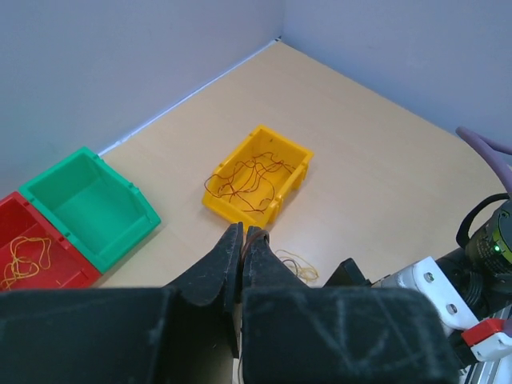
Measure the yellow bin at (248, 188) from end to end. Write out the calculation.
Physical span ≈ 18.1 cm
Edges: (227, 218), (285, 138)
Span in the image = √((285 - 227)² + (218 - 138)²) = 99 px
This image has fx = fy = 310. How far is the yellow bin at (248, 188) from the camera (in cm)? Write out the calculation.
Distance from the camera = focal length × physical span / span in the image = 310 × 18.1 / 99 = 56.7 cm
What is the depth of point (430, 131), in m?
0.73
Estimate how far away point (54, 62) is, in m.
0.45
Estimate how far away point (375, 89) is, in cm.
81.5
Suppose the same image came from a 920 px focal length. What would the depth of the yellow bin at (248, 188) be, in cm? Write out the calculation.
Distance from the camera = focal length × physical span / span in the image = 920 × 18.1 / 99 = 168.2 cm
